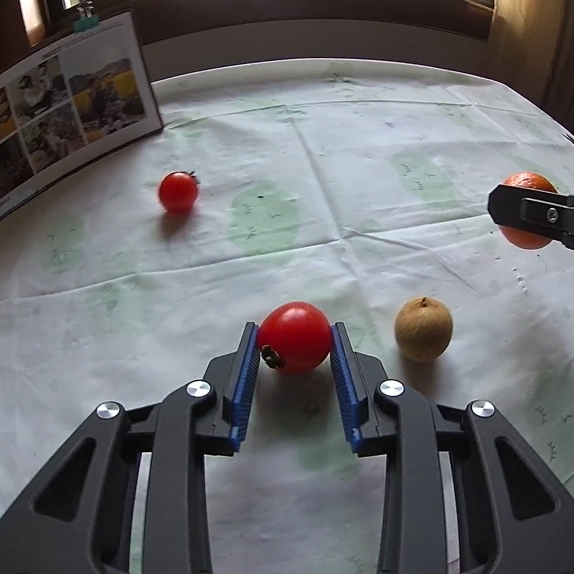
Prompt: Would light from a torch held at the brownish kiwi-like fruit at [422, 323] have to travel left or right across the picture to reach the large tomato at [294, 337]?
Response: left

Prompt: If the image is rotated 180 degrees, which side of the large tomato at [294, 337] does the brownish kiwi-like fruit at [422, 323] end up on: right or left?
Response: left

